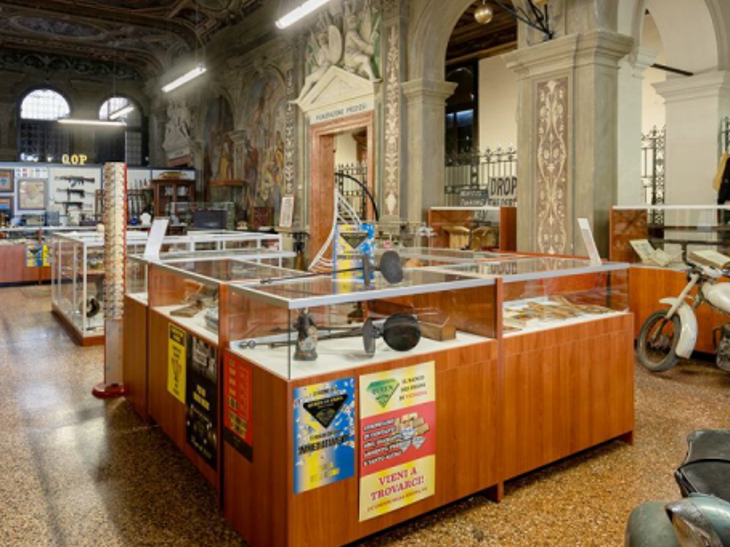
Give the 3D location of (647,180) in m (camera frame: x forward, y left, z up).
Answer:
(12.41, -5.49, 1.81)

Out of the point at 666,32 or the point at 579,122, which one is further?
the point at 666,32

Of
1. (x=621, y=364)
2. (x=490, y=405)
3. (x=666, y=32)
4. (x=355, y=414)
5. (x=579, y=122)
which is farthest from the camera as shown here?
(x=666, y=32)

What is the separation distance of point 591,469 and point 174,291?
260 cm

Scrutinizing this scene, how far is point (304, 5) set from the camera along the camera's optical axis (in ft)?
23.3

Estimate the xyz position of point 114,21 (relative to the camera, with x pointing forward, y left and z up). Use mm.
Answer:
(16110, 6506, 6538)

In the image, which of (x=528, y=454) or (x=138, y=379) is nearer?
(x=528, y=454)

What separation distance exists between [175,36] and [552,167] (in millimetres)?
13533

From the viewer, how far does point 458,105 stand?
15036 millimetres

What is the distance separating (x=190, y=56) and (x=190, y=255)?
14.5 m

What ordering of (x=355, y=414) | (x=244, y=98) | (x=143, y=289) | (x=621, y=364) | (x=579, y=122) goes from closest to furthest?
(x=355, y=414) → (x=621, y=364) → (x=143, y=289) → (x=579, y=122) → (x=244, y=98)

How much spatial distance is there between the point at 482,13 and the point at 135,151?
16.7m

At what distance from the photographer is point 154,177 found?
17917mm

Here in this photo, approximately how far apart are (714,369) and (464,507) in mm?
3889

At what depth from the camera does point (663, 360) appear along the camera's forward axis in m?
5.55

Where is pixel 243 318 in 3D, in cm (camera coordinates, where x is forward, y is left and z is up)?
(281, 55, -20)

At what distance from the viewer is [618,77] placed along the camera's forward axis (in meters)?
7.22

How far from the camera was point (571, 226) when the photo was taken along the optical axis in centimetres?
720

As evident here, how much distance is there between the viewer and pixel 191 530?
272 centimetres

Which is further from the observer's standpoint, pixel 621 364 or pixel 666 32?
pixel 666 32

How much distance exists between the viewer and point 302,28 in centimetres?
1203

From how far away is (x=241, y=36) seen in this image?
47.6ft

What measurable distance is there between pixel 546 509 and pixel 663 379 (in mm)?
2976
